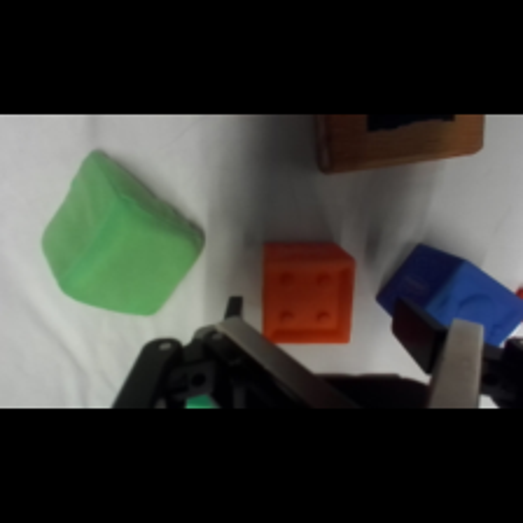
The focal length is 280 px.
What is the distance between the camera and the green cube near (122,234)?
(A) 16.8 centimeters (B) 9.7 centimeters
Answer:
A
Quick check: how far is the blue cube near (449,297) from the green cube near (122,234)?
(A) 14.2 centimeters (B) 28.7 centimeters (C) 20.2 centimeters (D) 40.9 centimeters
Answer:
C
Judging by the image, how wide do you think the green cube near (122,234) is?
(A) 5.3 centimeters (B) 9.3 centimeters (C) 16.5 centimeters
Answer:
B
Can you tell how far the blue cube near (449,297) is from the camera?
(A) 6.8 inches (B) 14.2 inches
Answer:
A
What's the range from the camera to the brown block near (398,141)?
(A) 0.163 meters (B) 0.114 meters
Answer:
A
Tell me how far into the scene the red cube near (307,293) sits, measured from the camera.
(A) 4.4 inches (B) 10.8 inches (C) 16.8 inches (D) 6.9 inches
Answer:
D
